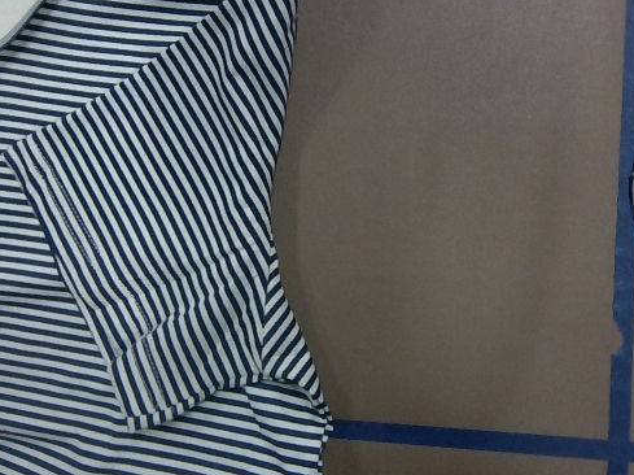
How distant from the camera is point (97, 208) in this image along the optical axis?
317mm

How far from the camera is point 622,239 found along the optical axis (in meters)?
0.280

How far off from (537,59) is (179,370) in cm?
23.4

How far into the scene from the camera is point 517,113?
0.288 m

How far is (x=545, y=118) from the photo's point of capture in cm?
28.6

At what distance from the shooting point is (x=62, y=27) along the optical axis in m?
0.323

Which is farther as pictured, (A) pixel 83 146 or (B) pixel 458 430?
(A) pixel 83 146

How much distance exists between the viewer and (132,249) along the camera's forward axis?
1.027 feet

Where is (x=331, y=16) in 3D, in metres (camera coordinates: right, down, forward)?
(0.007, -0.114, 0.304)

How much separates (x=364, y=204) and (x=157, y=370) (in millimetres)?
131

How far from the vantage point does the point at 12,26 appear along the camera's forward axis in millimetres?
321

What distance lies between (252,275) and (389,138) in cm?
9.7

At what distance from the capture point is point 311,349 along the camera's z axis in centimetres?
30.6

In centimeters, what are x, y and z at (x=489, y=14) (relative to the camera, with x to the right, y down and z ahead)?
(8.6, -11.0, 28.9)

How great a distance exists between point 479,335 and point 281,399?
0.334 feet

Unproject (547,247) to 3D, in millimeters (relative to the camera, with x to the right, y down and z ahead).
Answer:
(112, 5, 286)

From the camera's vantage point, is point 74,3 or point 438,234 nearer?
point 438,234

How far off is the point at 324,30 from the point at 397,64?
0.042 meters

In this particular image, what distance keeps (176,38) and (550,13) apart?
190mm

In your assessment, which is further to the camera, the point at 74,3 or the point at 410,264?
the point at 74,3

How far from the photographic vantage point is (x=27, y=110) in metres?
0.326
